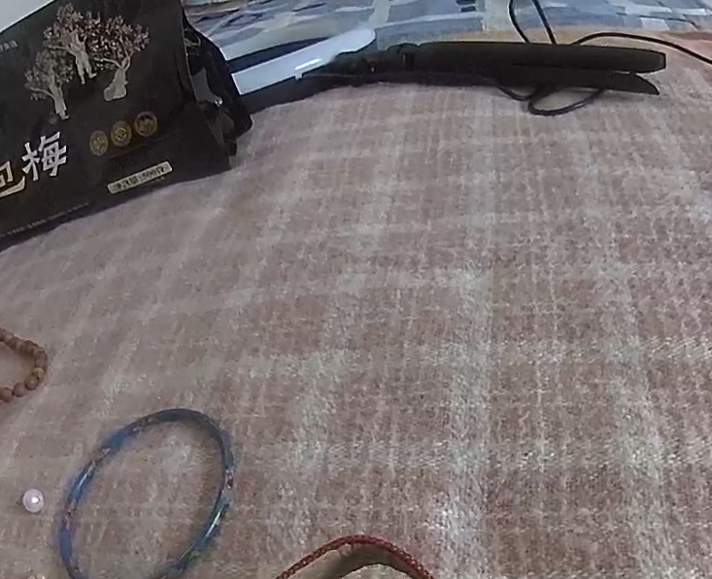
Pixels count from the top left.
(1) What's the z-distance of the surface at (x=465, y=550) from the camera?
A. 139 millimeters
B. 287 millimeters
Solution: A
(2) what depth is the surface at (x=647, y=277) at
A. 199 millimeters
B. 379 millimeters
Solution: A
(3) Give me the range from the camera to the surface at (x=81, y=30).
A. 107 millimeters
B. 187 millimeters
C. 573 millimeters
D. 327 millimeters
Solution: D
(4) Which is nearer to us in this shot, the surface at (x=187, y=409) or the surface at (x=695, y=83)?
A. the surface at (x=695, y=83)
B. the surface at (x=187, y=409)
Solution: B
